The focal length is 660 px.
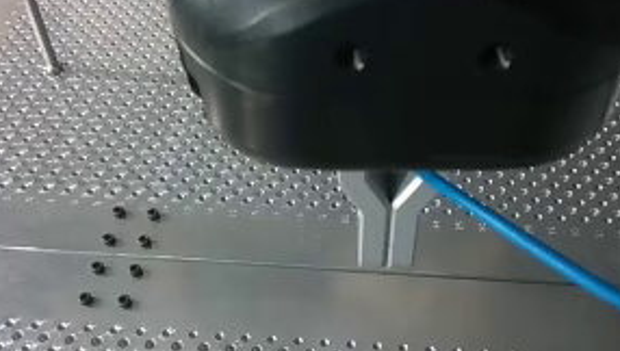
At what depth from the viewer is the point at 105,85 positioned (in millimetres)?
708

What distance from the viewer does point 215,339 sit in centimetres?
49.4

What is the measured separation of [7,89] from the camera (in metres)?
0.703

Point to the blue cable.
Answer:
(588,287)

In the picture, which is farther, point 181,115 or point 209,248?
point 181,115

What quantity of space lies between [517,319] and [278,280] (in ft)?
0.627

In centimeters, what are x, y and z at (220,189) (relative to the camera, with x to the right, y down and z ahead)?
(-8.2, 1.3, 60.2)

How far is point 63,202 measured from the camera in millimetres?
593

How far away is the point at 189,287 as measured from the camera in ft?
1.732

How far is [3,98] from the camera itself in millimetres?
693

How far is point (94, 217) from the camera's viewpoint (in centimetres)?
57.9

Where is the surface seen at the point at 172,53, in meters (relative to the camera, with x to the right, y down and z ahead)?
(-0.151, -0.134, 0.745)

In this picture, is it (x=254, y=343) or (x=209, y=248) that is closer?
(x=254, y=343)

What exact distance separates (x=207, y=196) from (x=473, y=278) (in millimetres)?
245

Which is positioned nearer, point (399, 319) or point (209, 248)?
point (399, 319)

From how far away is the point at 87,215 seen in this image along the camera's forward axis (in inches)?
22.91

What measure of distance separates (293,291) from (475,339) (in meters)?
0.147

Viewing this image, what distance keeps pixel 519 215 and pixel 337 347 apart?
0.689 ft
